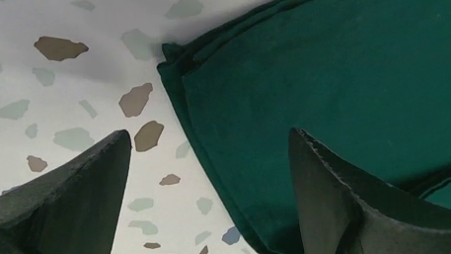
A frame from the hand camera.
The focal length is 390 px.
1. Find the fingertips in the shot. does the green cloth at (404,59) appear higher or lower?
Higher.
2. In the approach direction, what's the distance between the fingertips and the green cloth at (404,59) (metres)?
0.052 m.
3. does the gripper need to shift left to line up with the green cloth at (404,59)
No.
